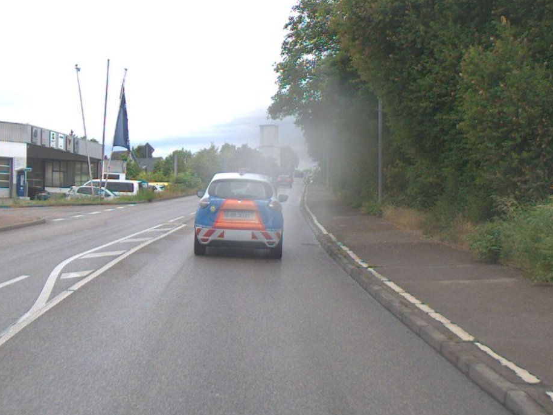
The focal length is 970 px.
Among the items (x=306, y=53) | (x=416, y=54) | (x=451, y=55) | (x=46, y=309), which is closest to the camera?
(x=46, y=309)

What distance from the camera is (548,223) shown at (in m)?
14.7

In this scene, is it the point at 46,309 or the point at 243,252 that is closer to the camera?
the point at 46,309

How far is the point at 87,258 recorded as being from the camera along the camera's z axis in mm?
17099

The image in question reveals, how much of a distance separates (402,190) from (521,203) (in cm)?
1491

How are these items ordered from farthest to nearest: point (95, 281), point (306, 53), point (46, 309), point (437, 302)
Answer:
point (306, 53) → point (95, 281) → point (437, 302) → point (46, 309)

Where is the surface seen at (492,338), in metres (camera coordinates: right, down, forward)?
(1.97, 1.14, 9.07)

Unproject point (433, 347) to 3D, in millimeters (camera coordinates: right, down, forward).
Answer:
(1446, 1235, 9157)

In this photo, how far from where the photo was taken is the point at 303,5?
48523 millimetres

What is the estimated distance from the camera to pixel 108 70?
161 ft

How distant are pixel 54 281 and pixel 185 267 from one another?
294 cm

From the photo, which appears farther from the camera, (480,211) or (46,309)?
(480,211)

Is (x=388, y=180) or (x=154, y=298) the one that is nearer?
(x=154, y=298)

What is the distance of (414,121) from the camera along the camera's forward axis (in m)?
24.8

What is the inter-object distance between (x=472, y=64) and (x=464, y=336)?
10753 millimetres

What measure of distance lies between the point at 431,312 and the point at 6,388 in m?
5.27

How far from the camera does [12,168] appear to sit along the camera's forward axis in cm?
7420

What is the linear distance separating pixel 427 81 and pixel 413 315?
11235mm

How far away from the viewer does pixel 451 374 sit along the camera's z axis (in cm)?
802

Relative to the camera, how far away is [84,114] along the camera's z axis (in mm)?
50666

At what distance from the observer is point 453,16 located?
851 inches

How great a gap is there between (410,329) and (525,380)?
9.91ft

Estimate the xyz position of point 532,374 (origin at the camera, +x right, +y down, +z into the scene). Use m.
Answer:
(1.91, 1.19, 7.44)
